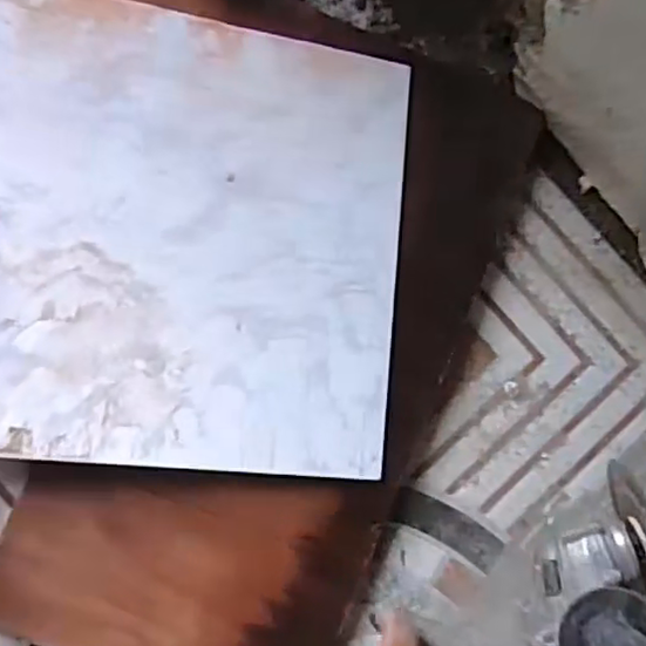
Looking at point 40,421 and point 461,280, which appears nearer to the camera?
point 40,421

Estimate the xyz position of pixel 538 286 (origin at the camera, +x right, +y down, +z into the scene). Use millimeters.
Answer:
(154, -26, 517)

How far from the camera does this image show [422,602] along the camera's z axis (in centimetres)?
48.5

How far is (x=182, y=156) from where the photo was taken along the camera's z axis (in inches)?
17.91

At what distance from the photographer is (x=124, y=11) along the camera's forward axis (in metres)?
0.460

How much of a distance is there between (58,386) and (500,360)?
290 millimetres

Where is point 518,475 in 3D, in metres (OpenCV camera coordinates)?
(0.136, 0.106, 0.499)

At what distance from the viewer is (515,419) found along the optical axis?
50.3 cm

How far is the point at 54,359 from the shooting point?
0.427m

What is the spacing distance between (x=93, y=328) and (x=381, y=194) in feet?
0.662

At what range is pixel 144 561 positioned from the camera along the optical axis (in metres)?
0.453

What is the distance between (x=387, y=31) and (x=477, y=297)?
20.5 cm

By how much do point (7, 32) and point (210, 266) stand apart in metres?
0.182

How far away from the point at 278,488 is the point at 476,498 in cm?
13.7

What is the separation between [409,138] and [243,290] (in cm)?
15.5

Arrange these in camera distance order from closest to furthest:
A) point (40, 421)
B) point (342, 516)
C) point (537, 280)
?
point (40, 421)
point (342, 516)
point (537, 280)

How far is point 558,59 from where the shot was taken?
459 millimetres

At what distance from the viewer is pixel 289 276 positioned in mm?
459

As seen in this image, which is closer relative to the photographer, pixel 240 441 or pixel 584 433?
pixel 240 441

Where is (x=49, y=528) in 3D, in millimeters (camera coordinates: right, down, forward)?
(-167, 126, 449)

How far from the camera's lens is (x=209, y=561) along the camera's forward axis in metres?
0.459

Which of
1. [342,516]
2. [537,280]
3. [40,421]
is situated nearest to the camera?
[40,421]
